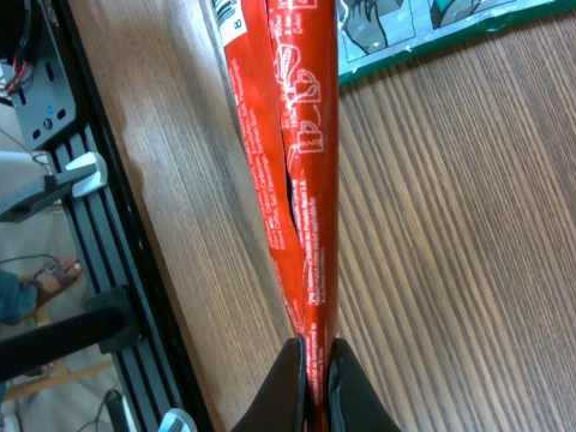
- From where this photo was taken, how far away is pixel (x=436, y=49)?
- 202 millimeters
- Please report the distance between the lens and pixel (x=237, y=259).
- 277 millimeters
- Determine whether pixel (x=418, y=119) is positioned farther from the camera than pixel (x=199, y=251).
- no
